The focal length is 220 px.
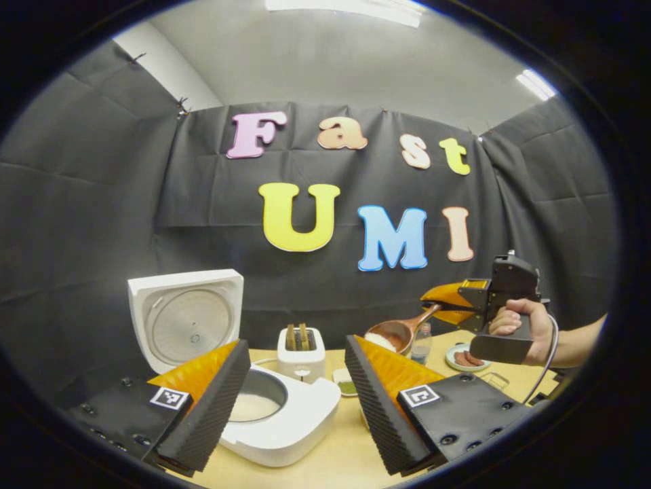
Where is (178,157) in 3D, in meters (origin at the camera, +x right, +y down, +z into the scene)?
(-0.752, -0.532, 0.862)

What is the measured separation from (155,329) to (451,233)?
126.7cm

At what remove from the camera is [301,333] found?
24.15 inches

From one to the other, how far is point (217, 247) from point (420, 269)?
0.969 metres

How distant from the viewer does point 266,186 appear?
921 millimetres

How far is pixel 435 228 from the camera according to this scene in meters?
1.024

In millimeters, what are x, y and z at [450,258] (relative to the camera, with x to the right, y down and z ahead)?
(680, 80, 1028)

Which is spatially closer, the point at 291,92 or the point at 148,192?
the point at 148,192

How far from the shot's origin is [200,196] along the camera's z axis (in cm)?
87.4

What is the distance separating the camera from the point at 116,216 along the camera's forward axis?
534 mm

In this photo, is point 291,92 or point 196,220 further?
point 291,92

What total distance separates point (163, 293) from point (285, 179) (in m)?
0.811

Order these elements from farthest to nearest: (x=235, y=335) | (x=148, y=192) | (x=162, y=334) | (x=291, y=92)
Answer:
(x=291, y=92), (x=148, y=192), (x=235, y=335), (x=162, y=334)

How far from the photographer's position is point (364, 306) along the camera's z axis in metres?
0.968

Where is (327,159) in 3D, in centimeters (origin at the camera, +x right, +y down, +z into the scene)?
(2.3, -46.9, 99.0)

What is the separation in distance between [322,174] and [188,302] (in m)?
0.854

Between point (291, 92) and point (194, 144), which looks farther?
point (291, 92)

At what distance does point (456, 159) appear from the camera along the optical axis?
3.498 feet

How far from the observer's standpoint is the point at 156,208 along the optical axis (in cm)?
79.7

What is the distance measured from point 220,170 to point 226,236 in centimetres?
38.1

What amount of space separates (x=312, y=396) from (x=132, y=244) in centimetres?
90.7

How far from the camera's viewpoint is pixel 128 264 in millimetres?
600

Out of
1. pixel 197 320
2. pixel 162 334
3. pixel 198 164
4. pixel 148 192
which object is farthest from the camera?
pixel 198 164
